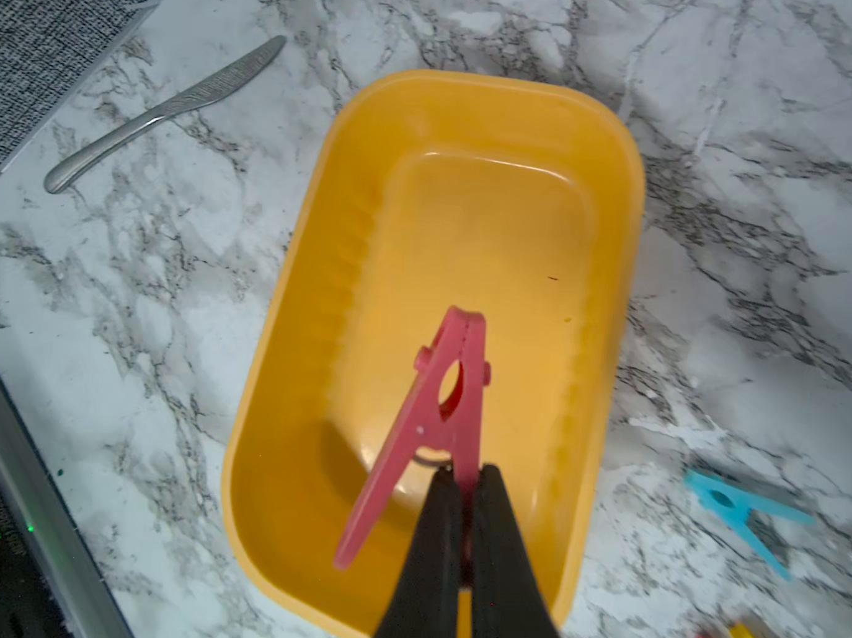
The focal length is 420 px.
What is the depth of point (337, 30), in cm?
32.0
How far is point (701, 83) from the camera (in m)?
0.26
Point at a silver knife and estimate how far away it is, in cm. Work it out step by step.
Position in the image: (238, 74)
Edge pixels: (44, 185), (281, 48)
Size in the image = √((281 - 44)² + (185 - 48)²) = 274 px
Actual size ≈ 22.0 cm
Distance from the camera = focal length · actual size / size in the image = 420 · 22.0 / 274 = 33.7 cm
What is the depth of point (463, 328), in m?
0.09
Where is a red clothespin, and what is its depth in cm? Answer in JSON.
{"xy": [436, 425], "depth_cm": 9.1}
